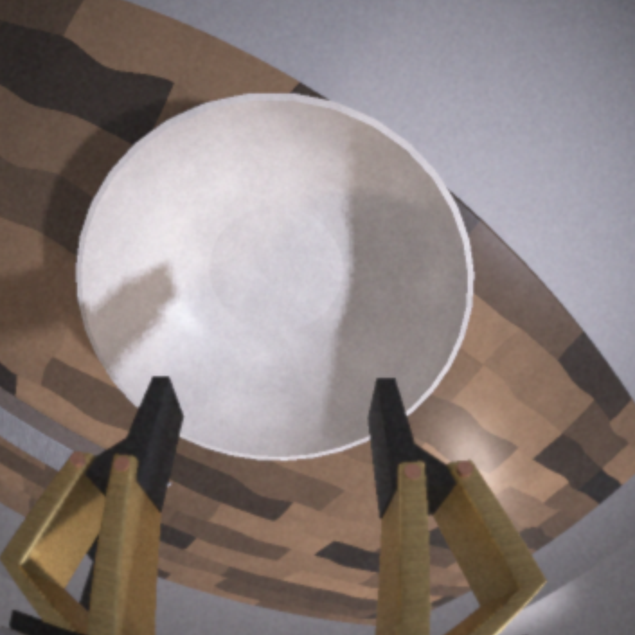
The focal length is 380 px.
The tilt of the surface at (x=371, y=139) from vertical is 21 degrees.
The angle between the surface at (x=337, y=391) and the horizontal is 52 degrees.
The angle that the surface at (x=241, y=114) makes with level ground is 69 degrees.
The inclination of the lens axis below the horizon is 63 degrees.
